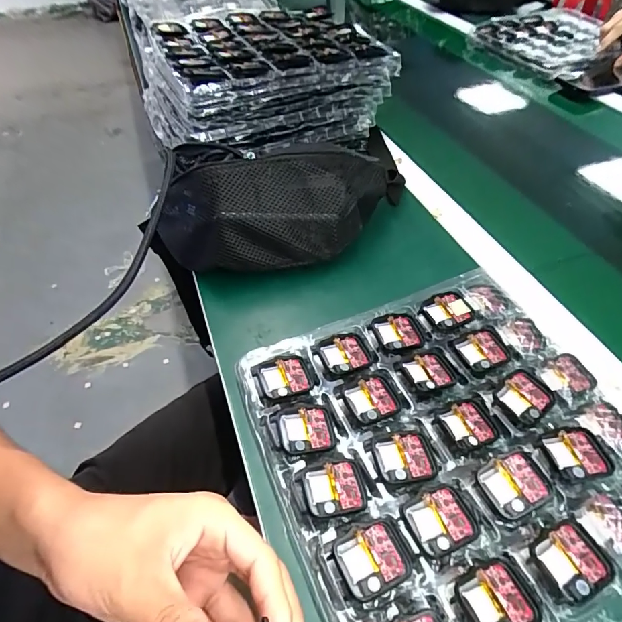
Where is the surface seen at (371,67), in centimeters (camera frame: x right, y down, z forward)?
(8.0, -31.9, 55.3)

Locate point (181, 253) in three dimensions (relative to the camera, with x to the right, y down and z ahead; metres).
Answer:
(-0.142, -0.064, 0.465)

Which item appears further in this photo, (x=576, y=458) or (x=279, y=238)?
(x=279, y=238)

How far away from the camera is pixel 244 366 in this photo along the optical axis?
0.364 m

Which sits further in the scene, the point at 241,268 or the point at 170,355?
the point at 170,355

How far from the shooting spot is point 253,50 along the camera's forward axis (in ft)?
1.795

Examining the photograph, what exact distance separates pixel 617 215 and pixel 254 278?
3.811 feet

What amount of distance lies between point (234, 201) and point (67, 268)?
1324mm

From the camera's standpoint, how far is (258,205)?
42.6 centimetres

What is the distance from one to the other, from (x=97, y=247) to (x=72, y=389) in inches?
24.48

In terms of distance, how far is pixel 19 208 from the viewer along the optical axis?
174.3cm

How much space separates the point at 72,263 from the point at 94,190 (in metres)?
0.497

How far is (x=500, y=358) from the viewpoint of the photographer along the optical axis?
0.366 meters

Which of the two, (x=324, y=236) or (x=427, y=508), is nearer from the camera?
(x=427, y=508)

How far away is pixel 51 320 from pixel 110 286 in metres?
0.201

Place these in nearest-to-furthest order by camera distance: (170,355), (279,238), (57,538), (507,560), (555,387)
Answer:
1. (57,538)
2. (507,560)
3. (555,387)
4. (279,238)
5. (170,355)

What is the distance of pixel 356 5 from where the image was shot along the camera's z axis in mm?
1349

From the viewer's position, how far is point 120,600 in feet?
0.639

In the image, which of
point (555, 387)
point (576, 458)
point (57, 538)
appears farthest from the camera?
point (555, 387)

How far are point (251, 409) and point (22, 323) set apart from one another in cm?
130.0

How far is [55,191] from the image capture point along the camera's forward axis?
6.026 feet

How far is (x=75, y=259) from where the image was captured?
5.005 ft

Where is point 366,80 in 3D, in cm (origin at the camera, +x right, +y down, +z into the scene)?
(7.4, -30.7, 56.2)
